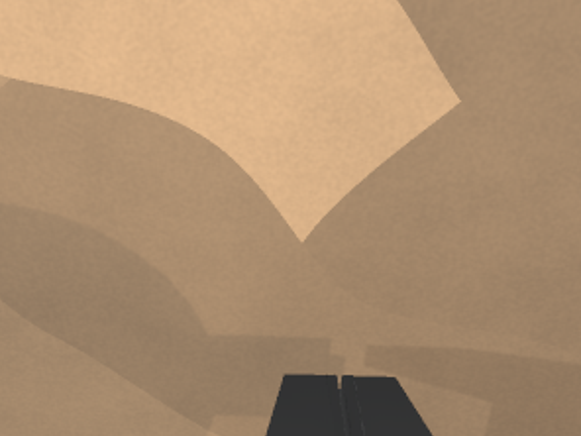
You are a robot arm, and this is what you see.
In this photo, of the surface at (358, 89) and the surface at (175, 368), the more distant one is the surface at (175, 368).
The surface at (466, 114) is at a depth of 4.3 in.
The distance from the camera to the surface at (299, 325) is 5.1 in.
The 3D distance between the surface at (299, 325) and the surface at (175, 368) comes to 0.9 in.
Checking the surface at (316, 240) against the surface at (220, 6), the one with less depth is the surface at (220, 6).
